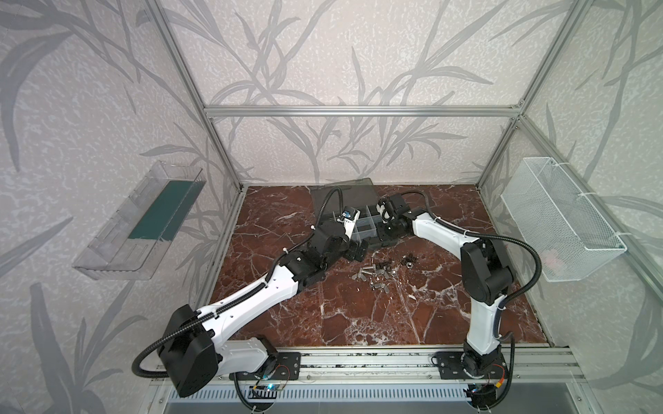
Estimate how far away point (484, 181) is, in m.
1.235
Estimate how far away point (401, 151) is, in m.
1.148
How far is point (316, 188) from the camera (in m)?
1.227
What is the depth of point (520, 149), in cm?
100.9
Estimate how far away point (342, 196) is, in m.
0.640
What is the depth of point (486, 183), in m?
1.237
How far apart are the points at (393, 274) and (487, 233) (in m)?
0.456
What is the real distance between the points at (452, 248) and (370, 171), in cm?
70.8
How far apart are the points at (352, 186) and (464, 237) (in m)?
0.740
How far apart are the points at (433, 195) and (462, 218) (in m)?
0.169
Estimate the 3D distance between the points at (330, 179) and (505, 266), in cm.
87.9
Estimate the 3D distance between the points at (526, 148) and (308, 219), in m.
0.916
